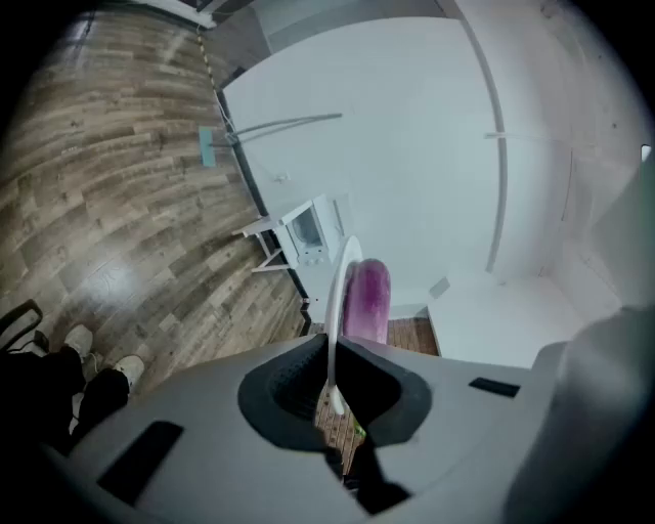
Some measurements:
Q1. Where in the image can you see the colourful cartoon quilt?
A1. Not in view.

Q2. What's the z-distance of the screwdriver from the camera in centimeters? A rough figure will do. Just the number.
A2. Not visible.

